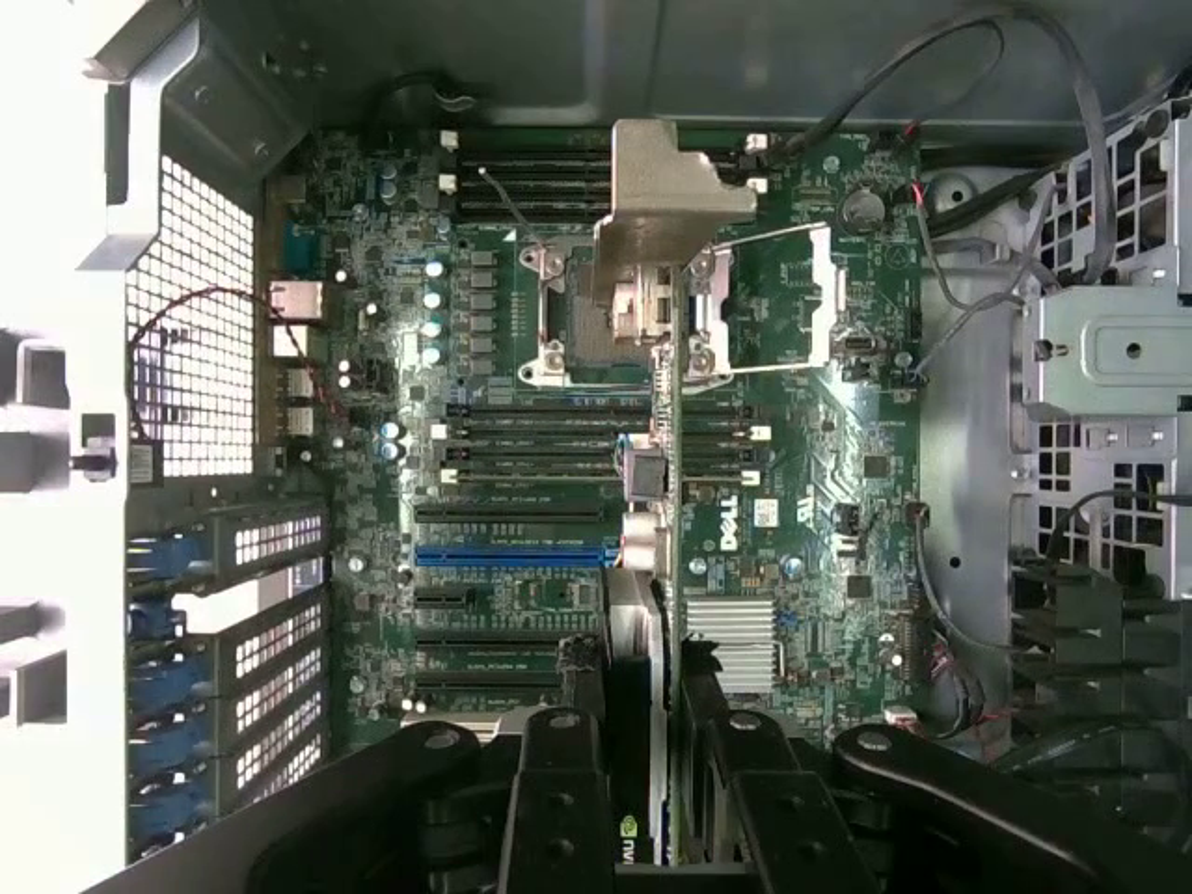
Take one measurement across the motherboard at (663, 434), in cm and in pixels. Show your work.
Real size ≈ 29.5 cm
Edge pixels: (303, 442), (917, 430)
Apparent size = √((917 - 303)² + (442 - 430)²) = 614 px
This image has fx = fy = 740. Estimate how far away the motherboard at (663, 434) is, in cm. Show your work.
Distance from the camera = focal length × real size / apparent size = 740 × 29.5 / 614 = 35.6 cm
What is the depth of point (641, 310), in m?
0.143
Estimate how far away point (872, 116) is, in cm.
34.4
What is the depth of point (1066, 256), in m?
0.342
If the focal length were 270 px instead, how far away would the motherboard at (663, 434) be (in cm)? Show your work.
Distance from the camera = focal length × real size / apparent size = 270 × 29.5 / 614 = 13.0 cm
